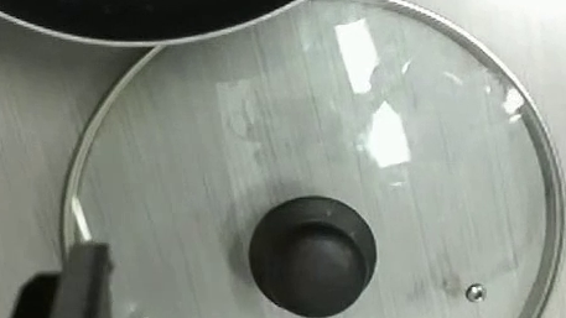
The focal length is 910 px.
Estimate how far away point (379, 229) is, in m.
0.468
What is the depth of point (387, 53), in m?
0.443
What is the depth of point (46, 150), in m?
0.472
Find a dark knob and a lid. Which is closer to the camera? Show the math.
Dark knob: pixel (311, 245), depth ≈ 42.1 cm
Lid: pixel (316, 183), depth ≈ 46.4 cm
Comparison: 42.1 < 46.4
Closer: dark knob
